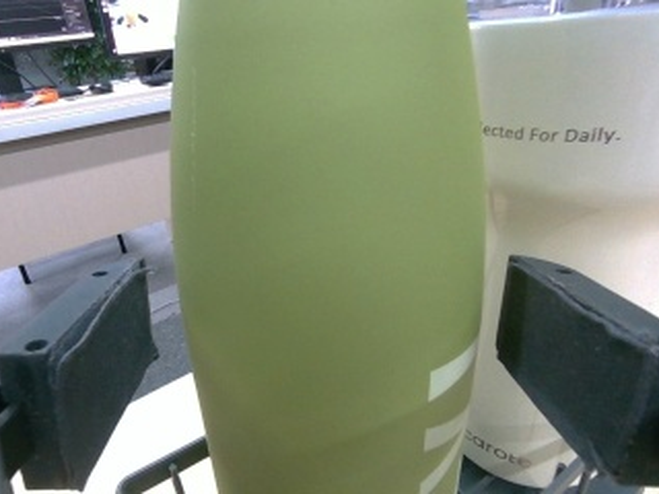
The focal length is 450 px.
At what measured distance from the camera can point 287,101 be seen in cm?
5.0

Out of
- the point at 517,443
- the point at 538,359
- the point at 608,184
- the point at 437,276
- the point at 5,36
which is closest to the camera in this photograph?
the point at 437,276

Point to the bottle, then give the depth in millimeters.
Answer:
(328,256), 56 millimeters

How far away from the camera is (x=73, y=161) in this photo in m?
1.220

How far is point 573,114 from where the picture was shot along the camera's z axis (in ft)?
0.407

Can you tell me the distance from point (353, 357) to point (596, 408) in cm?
4.3

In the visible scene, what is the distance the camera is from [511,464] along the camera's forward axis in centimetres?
20.2

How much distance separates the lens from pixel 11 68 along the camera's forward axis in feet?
4.611

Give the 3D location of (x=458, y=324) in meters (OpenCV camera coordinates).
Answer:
(0.019, 0.012, 0.069)

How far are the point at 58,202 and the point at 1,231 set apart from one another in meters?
0.169

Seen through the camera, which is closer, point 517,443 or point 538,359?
point 538,359

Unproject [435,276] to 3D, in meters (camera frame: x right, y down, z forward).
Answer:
(0.014, 0.004, 0.062)

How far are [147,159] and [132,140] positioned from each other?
0.241 ft

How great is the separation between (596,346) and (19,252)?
4.889 ft

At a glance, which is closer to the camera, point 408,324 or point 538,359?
point 408,324

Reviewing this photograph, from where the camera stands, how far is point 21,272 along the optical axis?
178.0cm

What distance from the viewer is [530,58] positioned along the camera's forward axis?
0.404 ft

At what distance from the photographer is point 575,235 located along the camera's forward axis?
0.481ft
